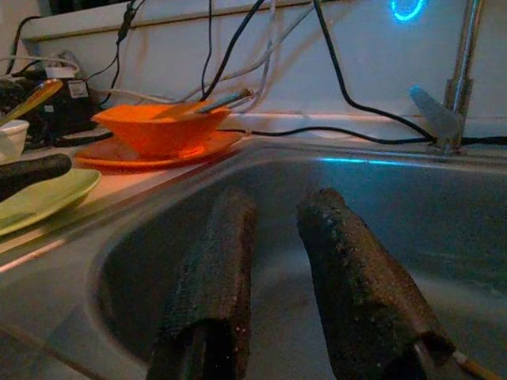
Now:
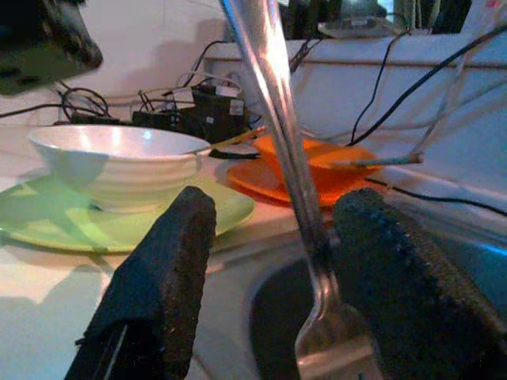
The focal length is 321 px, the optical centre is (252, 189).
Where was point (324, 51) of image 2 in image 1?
[152, 10]
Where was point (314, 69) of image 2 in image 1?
[149, 32]
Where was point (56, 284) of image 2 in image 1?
out of view
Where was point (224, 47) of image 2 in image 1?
[43, 23]
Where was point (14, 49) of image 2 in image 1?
moved
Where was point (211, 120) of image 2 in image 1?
[51, 109]
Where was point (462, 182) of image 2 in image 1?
[305, 112]
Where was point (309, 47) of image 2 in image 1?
[135, 8]
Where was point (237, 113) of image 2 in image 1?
[80, 95]
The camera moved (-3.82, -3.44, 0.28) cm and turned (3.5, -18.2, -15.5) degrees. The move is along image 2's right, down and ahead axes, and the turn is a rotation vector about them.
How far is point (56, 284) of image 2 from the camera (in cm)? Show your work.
Same point in image 1: out of view, so can't triangulate
Depth by eye ≈ 19.1 cm
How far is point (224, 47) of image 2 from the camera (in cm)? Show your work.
Same point in image 1: (43, 23)
Lens distortion: small
Corrected for the turn = (43, 23) rotated by (-3.5, 18.2, 15.5) degrees = (209, 34)
Shift in x = 209 - 224 = -15 px
Pixels from centre = 209 - 252 = -43 px
Depth = (focal length * move right - pixels from centre * move ahead) / shift = (321 * (-3.82) - (-43) * 0.28) / (-15) = (-1226.22 - (-12.04)) / (-15) = -1214.18 / (-15) = 80.9 cm
